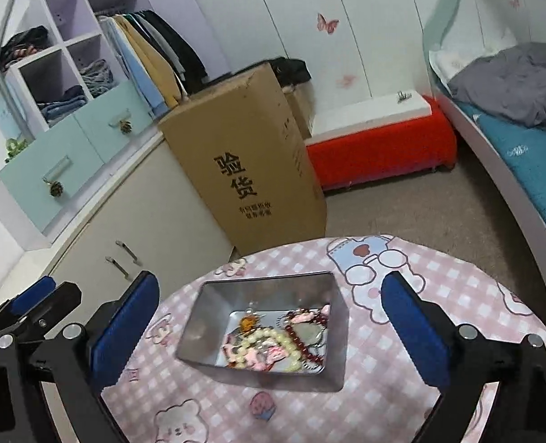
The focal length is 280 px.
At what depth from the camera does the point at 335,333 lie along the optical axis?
0.210 metres

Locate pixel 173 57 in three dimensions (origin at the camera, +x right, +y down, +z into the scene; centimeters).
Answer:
(-50.2, -81.3, 115.7)

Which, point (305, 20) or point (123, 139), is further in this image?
point (305, 20)

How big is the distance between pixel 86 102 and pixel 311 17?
1176 mm

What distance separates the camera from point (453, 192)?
3.877 ft

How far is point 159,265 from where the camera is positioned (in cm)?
96.7

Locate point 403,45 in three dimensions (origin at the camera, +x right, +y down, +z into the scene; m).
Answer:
(0.720, -0.935, 1.165)

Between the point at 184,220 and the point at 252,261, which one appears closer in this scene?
the point at 252,261

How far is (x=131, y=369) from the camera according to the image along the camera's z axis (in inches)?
12.22

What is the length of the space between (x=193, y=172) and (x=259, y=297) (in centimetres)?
94.6

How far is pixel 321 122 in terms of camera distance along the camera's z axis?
143.2 centimetres

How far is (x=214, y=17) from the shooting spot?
1.228 metres

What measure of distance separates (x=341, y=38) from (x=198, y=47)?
2.623 feet

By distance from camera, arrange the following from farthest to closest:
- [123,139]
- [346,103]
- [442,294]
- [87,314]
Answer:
1. [346,103]
2. [123,139]
3. [87,314]
4. [442,294]

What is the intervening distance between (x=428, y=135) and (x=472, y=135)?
0.273 m

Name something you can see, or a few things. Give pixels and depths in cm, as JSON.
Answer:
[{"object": "tall cardboard box", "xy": [252, 160], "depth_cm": 104.4}]

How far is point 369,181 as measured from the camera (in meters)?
1.510

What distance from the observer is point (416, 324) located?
0.257 ft
